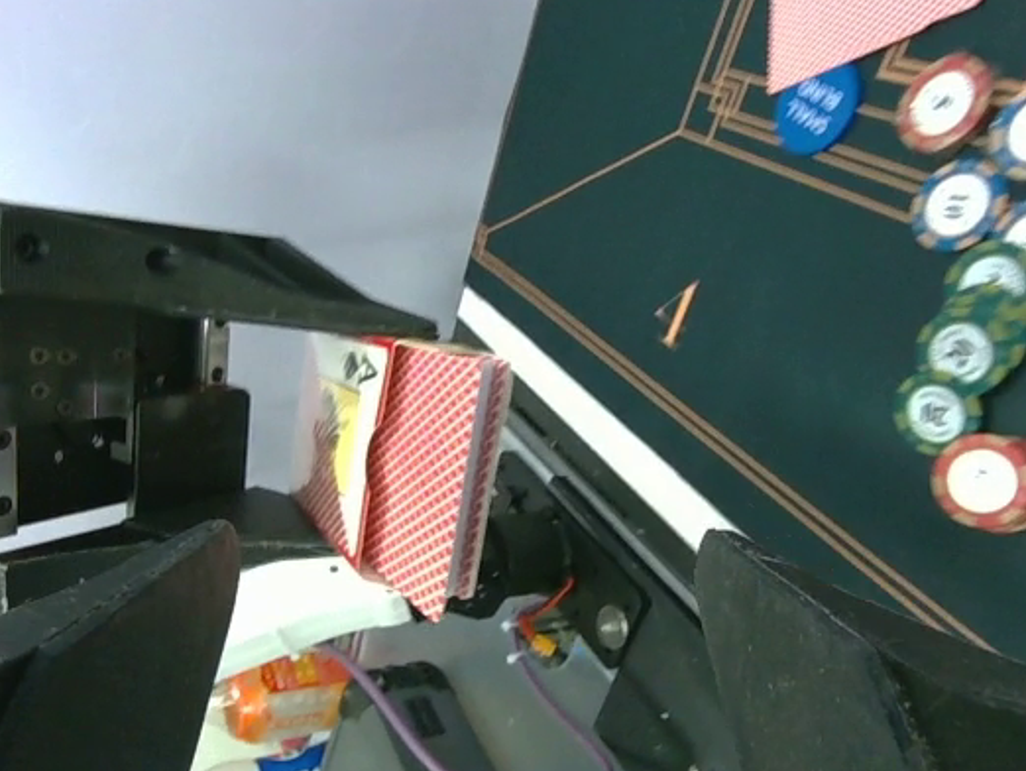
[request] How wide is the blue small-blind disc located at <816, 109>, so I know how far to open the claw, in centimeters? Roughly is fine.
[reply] 5 cm
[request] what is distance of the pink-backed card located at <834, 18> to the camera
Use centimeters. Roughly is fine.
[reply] 40 cm
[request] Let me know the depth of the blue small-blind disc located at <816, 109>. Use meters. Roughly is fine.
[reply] 0.40 m
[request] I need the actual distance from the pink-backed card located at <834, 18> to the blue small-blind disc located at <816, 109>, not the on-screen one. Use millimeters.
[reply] 45 mm
